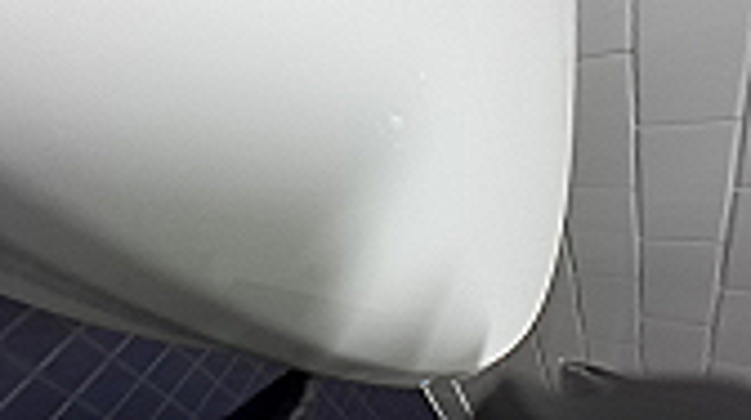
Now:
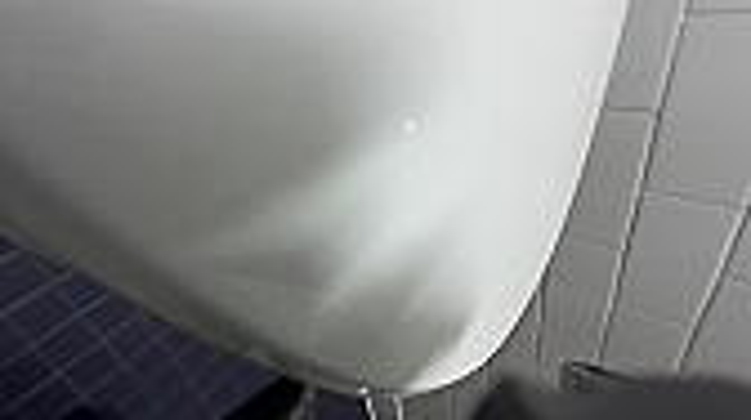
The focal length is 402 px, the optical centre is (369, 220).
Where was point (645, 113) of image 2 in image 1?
[620, 55]
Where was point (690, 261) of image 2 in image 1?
[702, 181]
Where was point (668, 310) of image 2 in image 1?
[693, 233]
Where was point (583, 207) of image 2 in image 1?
[585, 157]
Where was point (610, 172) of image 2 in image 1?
[601, 117]
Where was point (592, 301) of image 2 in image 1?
[618, 243]
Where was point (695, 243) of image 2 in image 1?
[702, 163]
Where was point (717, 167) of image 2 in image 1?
[703, 86]
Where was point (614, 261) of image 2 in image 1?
[629, 200]
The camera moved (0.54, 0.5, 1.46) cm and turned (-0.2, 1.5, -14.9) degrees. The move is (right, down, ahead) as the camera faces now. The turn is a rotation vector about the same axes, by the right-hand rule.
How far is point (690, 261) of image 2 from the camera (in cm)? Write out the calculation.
In image 1: (702, 181)
Lens distortion: small
Corrected for the turn = (702, 181) rotated by (0.2, -1.5, 14.9) degrees = (684, 264)
Disparity in x = 684 - 690 = -6 px, too small to triangulate
Depth by eye ≈ 38.7 cm
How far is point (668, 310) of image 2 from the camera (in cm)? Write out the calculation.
In image 1: (693, 233)
Lens distortion: small
Corrected for the turn = (693, 233) rotated by (0.2, -1.5, 14.9) degrees = (662, 311)
Disparity in x = 662 - 668 = -6 px, too small to triangulate
Depth by eye ≈ 42.9 cm
